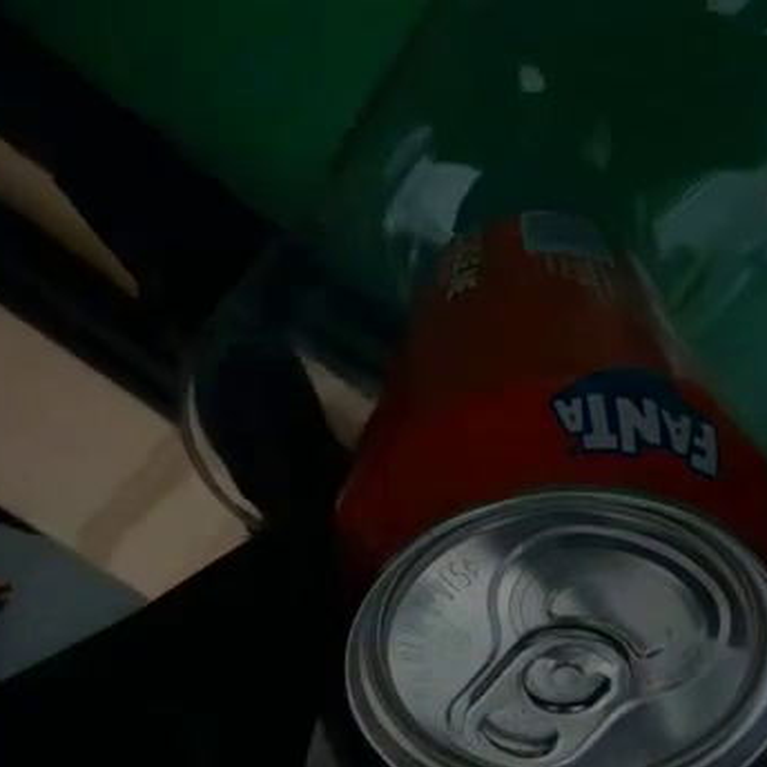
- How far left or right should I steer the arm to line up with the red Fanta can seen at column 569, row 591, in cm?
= right 0.1
